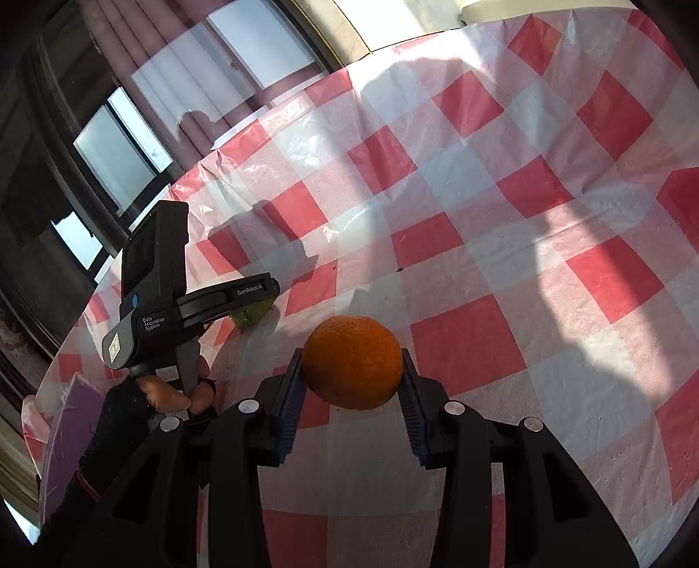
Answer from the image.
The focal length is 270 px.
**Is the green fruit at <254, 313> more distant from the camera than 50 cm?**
No.

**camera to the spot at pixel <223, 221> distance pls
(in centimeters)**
28.6 cm.

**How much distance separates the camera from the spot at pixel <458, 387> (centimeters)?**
12.4 cm.

